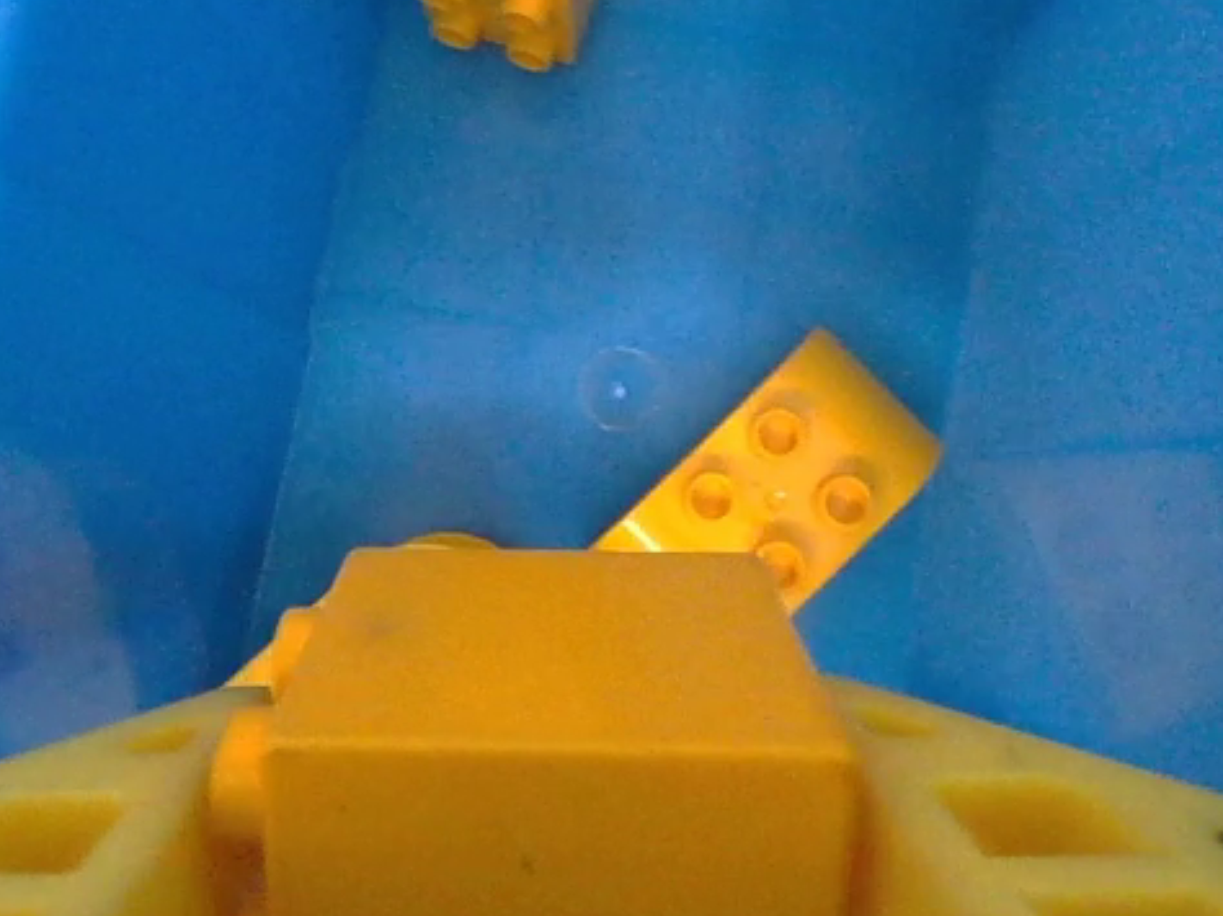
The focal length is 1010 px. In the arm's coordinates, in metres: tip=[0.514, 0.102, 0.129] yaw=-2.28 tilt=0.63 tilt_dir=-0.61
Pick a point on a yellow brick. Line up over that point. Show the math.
Yellow brick: at (556, 765)
Where the gripper would land: (531, 733)
Error right in the image ~ 0.004 m
Error up in the image ~ 0.003 m
Image right, in the arm's axes = (cos(yaw), sin(yaw)) = (cos(-2.28), sin(-2.28)) = (-0.651, -0.759)
Image up, in the arm's axes = (-sin(yaw), cos(yaw)) = (0.759, -0.651)
Move = error right * image right + error up * image up = 0.004 * (-0.651, -0.759) + 0.003 * (0.759, -0.651) = (0.000, -0.005) m
Target = tip + move = (0.514, 0.102) + (0.000, -0.005) = (0.514, 0.097) m
Length of the move = sqrt(0.000**2 + (-0.005)**2) = 0.005 m
Lined up before moving (within 0.02 m)? 0.005 < 0.02, so yes
